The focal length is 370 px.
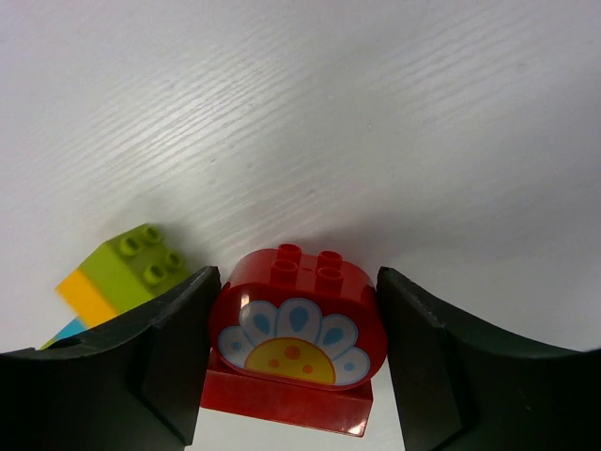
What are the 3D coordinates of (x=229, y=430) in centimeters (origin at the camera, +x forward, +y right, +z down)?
(20.8, -3.8, 11.7)

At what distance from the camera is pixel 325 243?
168mm

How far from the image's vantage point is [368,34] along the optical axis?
0.466 ft

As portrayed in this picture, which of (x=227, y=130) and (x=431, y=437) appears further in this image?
(x=227, y=130)

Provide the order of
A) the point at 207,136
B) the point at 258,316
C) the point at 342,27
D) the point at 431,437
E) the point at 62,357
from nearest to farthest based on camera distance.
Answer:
1. the point at 62,357
2. the point at 431,437
3. the point at 258,316
4. the point at 342,27
5. the point at 207,136

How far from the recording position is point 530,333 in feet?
0.53

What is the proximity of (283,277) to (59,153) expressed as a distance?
13.8 centimetres

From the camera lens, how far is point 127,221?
7.24 inches

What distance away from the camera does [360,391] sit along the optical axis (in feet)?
0.44

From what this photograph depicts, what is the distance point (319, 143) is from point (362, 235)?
0.04 meters

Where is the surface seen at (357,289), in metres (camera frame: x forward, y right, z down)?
(0.125, 0.020, 0.022)

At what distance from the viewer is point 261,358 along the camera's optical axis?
0.416 ft

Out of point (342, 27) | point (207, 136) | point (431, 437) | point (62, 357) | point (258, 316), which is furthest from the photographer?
point (207, 136)

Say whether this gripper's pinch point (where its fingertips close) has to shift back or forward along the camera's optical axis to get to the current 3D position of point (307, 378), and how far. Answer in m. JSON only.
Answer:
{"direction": "back", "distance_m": 0.021}

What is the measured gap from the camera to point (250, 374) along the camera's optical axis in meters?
0.13

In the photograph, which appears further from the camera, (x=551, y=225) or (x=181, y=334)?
(x=551, y=225)

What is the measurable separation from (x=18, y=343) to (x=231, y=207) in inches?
6.56

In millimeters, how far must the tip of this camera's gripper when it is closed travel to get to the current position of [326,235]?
27

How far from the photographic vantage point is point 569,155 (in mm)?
140

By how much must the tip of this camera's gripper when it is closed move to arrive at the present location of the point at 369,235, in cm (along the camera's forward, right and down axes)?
(1.4, 3.2, -1.6)

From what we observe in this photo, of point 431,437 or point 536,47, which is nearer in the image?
point 431,437

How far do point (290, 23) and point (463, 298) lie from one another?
0.449 ft

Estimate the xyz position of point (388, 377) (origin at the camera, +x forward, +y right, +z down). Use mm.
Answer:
(180, 45, 75)

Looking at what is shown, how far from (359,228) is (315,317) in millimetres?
56

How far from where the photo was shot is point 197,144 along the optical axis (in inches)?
6.56

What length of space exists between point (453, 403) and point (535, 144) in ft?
0.37

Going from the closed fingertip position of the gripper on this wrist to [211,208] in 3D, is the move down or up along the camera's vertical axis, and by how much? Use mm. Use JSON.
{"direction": "up", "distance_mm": 28}
